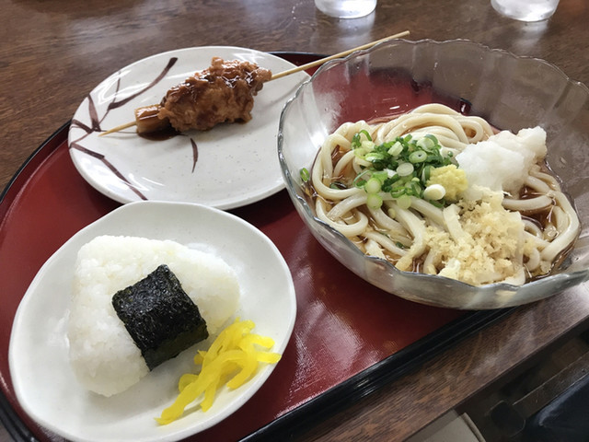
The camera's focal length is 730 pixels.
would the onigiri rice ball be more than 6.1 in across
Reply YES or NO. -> NO
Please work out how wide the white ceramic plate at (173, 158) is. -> approximately 5.4 in
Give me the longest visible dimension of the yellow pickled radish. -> approximately 2.7 in
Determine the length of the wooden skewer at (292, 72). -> approximately 8.9 in
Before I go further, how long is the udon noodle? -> approximately 6.0 in
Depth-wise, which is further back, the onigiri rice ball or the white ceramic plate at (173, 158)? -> the white ceramic plate
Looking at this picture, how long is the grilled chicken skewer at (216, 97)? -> approximately 8.7 in
